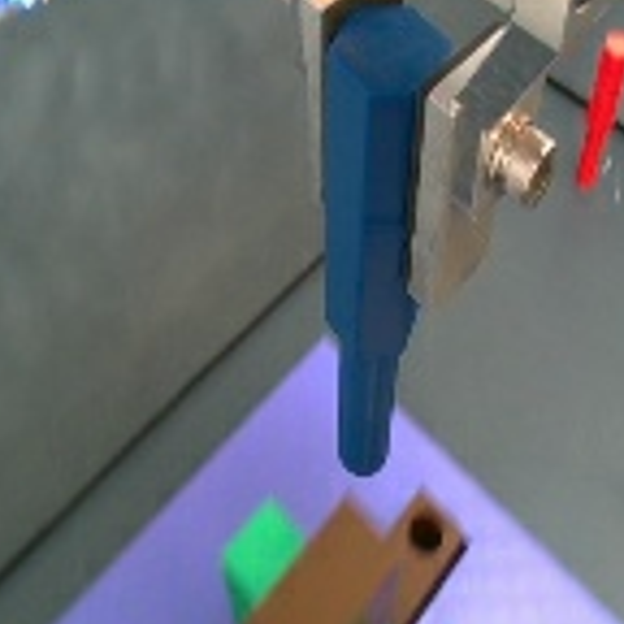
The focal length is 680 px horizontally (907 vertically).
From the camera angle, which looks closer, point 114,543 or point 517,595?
point 517,595

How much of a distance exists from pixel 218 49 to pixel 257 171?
2.70 inches

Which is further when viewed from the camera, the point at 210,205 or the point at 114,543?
the point at 210,205

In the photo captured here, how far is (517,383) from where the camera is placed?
472mm

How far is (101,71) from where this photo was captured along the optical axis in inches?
17.63

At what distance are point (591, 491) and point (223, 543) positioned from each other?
9.36 inches

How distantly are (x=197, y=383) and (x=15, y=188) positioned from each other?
0.485ft

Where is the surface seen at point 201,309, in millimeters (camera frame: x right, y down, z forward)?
(-76, -1, 478)

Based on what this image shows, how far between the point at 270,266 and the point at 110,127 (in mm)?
132

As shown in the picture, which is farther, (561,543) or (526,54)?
(561,543)

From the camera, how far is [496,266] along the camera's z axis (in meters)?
0.531

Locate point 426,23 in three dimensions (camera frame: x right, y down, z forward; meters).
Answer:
(0.023, -0.042, 0.134)

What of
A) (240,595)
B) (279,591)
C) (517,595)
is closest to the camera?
(279,591)

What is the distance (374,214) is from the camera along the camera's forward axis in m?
0.136

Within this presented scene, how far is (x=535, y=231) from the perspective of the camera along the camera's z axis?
1.804 ft

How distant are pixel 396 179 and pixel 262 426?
0.909 ft

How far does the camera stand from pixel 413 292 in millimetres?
144

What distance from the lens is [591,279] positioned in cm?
52.2

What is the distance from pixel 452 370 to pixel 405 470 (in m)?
0.118

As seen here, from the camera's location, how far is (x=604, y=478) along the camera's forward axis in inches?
16.96

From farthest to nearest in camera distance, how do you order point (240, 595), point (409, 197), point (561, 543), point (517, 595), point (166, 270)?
point (166, 270), point (561, 543), point (517, 595), point (240, 595), point (409, 197)

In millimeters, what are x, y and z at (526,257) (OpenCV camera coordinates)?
(172, -32, 536)

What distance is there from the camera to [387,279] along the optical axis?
0.484ft
